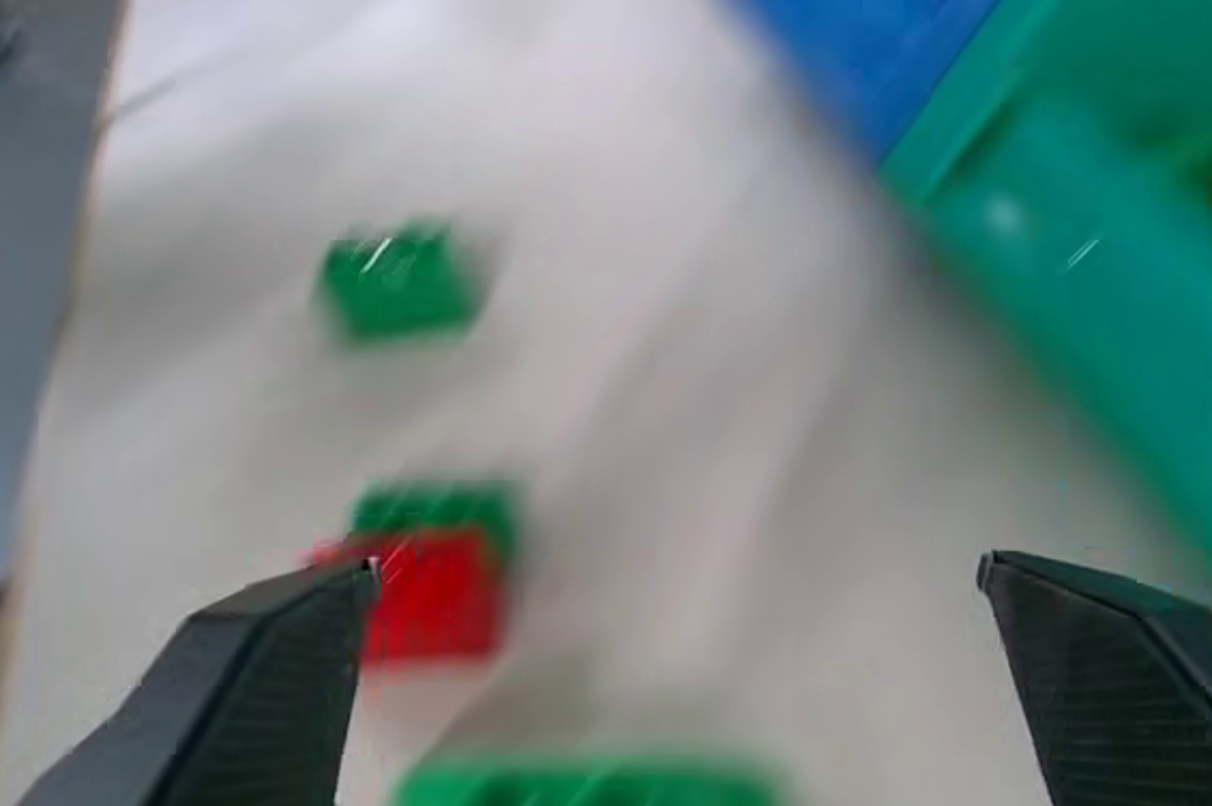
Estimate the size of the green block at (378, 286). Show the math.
Physical span ≈ 3.1 cm
Endpoints: (326, 295), (461, 272)
Apparent span = √((461 − 326)² + (295 − 272)²) = 137 px
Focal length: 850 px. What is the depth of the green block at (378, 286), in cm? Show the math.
Distance from the camera = focal length × physical span / apparent span = 850 × 3.1 / 137 = 19.2 cm
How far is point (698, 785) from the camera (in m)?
0.12
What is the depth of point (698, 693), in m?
0.14
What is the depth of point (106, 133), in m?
0.29
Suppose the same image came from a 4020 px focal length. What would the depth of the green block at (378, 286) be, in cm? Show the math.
Distance from the camera = focal length × physical span / apparent span = 4020 × 3.1 / 137 = 91.0 cm
